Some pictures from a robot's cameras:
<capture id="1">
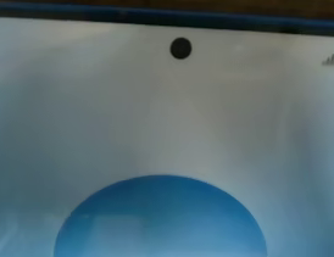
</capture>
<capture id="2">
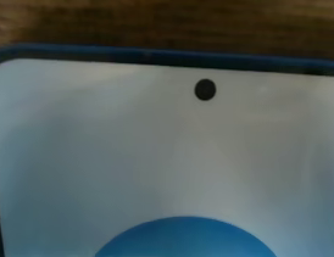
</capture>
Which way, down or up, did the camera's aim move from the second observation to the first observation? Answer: Down
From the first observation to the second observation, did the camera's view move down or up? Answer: Up
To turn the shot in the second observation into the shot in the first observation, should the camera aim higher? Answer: No
